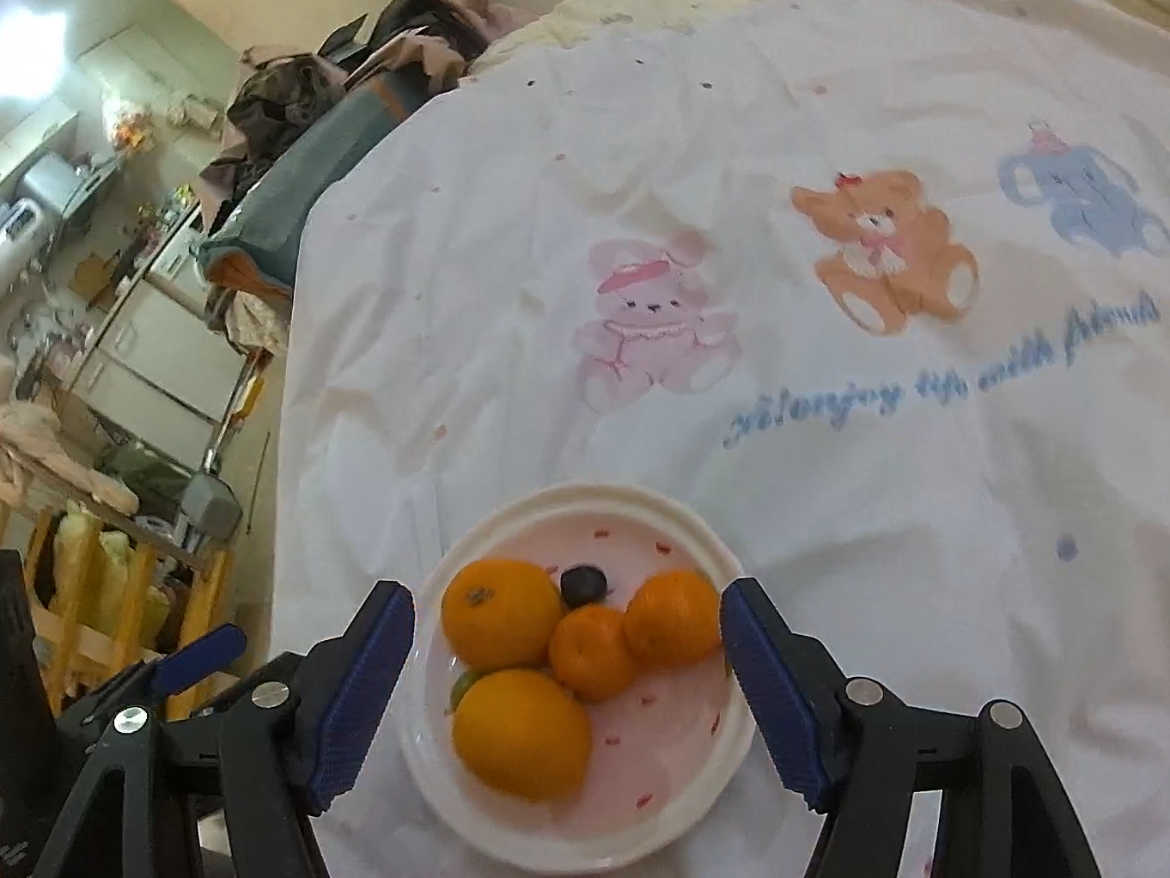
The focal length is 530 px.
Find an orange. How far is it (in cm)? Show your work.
Location: (499, 610)
Edges: (441, 620), (563, 606)
Size in the image = sqrt((563 - 441)^2 + (620 - 606)^2) = 123 px
True size ≈ 6.0 cm
Distance = focal length * true size / size in the image = 530 * 6.0 / 123 = 25.9 cm
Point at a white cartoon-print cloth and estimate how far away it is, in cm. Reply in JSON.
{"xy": [899, 269], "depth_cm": 24.4}
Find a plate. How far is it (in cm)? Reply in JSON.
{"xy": [671, 742], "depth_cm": 21.0}
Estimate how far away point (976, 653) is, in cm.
15.1
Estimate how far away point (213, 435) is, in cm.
212.8
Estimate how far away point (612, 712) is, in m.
0.234
